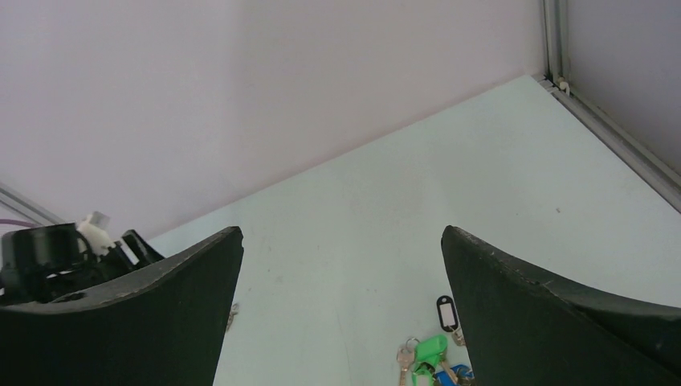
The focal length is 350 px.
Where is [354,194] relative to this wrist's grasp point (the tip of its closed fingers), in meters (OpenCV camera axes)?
(0.022, -0.018, 0.513)

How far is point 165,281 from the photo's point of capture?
87mm

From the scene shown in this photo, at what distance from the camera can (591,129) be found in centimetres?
52.4

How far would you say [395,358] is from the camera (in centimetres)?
42.9

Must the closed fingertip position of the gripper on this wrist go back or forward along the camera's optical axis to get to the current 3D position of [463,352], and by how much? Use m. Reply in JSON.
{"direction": "forward", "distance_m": 0.247}

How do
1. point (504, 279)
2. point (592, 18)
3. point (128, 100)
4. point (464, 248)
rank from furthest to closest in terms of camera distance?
point (128, 100), point (592, 18), point (464, 248), point (504, 279)

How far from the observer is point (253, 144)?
0.741 metres

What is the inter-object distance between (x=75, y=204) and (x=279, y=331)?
25.37 inches

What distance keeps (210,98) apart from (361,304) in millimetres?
476

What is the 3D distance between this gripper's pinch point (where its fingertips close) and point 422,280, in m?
0.365

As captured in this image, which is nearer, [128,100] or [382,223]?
[382,223]

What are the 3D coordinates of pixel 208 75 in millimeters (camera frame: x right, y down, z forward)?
(-250, -220, 635)

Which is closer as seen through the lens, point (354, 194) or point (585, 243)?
point (585, 243)

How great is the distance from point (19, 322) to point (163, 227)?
0.946 metres

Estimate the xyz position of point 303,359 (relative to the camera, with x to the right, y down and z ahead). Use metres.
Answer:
(-0.057, 0.232, 0.484)

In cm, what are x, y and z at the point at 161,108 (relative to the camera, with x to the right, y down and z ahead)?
(-35.6, -16.7, 67.3)

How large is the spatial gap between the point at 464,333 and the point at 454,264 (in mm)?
25

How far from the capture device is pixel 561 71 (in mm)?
642

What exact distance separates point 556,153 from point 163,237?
877mm

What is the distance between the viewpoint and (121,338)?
6.8cm

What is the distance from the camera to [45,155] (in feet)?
2.382

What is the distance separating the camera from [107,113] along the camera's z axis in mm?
673

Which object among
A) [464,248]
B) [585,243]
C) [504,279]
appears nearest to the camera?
[504,279]

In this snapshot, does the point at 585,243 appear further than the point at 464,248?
Yes

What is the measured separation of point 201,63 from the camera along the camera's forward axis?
620 mm

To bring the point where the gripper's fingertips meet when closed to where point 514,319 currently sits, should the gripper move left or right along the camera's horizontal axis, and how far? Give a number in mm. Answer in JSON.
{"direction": "right", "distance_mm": 45}

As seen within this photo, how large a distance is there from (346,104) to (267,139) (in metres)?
0.183
